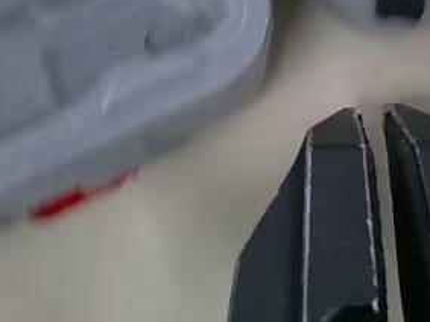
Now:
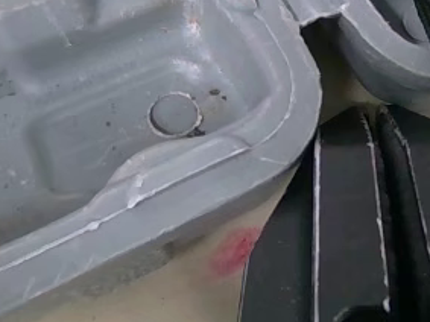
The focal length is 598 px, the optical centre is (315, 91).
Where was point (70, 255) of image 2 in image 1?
[55, 146]
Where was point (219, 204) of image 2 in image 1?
[174, 107]
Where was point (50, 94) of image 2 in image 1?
[61, 25]
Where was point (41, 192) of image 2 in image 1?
[53, 102]
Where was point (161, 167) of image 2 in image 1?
[129, 78]
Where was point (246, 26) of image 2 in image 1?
out of view
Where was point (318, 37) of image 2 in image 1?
out of view
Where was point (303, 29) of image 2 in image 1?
out of view
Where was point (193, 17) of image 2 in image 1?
out of view
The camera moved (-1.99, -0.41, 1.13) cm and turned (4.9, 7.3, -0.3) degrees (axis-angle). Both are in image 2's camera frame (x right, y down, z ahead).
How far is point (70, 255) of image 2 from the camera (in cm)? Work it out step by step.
Match in image 1: (55, 146)
Lens distortion: small
Corrected for the turn = (55, 146) rotated by (-4.9, -7.3, 0.3) degrees = (-46, 202)
Disparity in x = -46 − 70 = -116 px
Pixels from centre = -46 − 315 = -361 px
Depth = (focal length × move right − pixels from centre × move ahead) / disparity = (598 × (-1.99) − (-361) × 1.13) / (-116) = (-1190.02 − (-407.93)) / (-116) = -782.09 / (-116) = 6.7 cm
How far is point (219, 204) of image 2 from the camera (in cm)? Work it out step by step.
Match in image 1: (174, 107)
Lens distortion: small
Corrected for the turn = (174, 107) rotated by (-4.9, -7.3, 0.3) degrees = (89, 159)
Disparity in x = 89 − 219 = -130 px
Pixels from centre = 89 − 315 = -226 px
Depth = (focal length × move right − pixels from centre × move ahead) / disparity = (598 × (-1.99) − (-226) × 1.13) / (-130) = (-1190.02 − (-255.38)) / (-130) = -934.64 / (-130) = 7.2 cm
